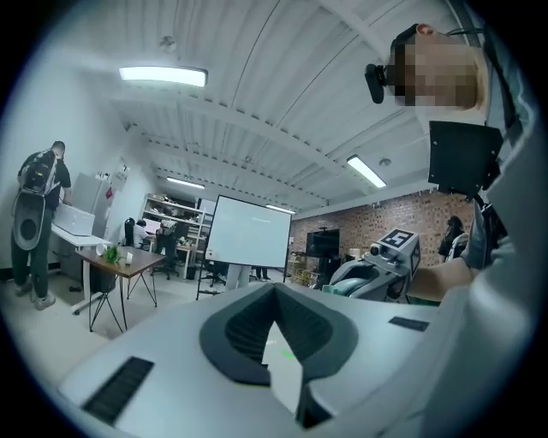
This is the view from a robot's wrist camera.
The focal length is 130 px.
how about the point at (242, 263), is it farther than 1 m from the camera
Reply YES or NO.
YES.
Along the optical axis, what's the offset from the point at (277, 132) to the point at (278, 164)? Round it.
Approximately 1.3 m.
What's the z-distance of the point at (186, 116) from the camera? Round it.
Approximately 2.2 m.
Estimate the distance from the camera to the point at (272, 199). Round it.
Approximately 6.8 m.
Say the depth of the point at (235, 281). Round it.
Approximately 2.7 m.
Any idea how far the point at (186, 116) is from the point at (242, 263)? Round it.
Approximately 3.5 m.
Tell me the distance from the viewpoint to the point at (223, 238). Round it.
Approximately 2.2 m.
